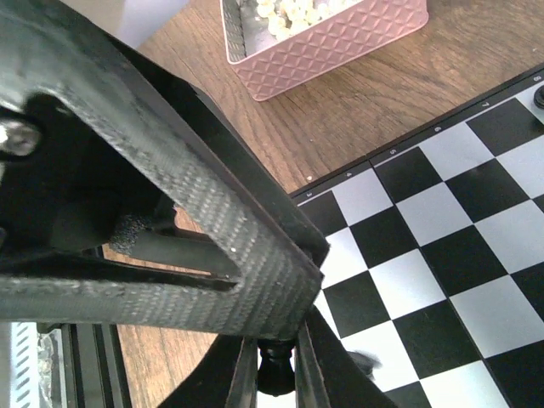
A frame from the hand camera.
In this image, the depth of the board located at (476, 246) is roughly 18.3 centimetres.
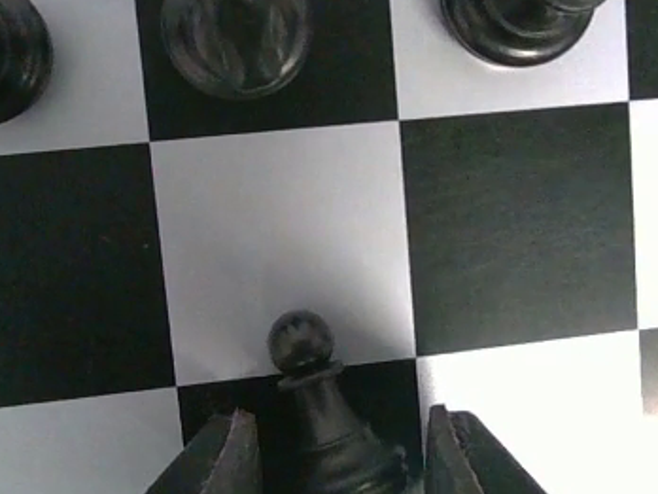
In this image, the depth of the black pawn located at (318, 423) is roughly 9.6 centimetres.
